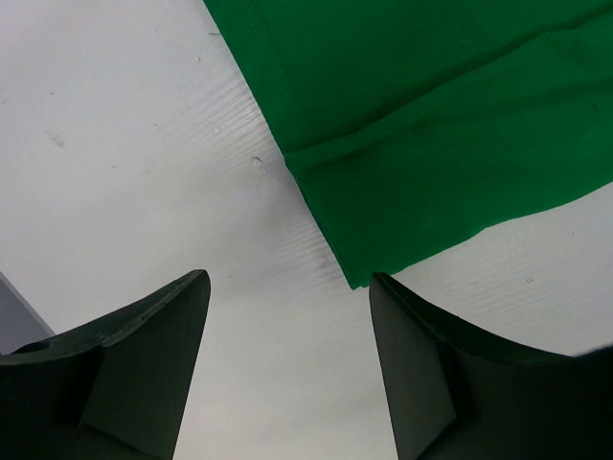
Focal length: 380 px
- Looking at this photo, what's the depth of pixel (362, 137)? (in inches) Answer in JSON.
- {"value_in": 6.7}
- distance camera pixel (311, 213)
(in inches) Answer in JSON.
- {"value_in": 7.7}
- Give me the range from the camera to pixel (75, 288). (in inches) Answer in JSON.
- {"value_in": 9.6}
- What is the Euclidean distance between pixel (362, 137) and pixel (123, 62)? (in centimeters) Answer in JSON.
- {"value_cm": 12.4}
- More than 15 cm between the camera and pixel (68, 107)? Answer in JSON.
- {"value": true}
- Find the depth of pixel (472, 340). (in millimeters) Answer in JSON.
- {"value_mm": 79}
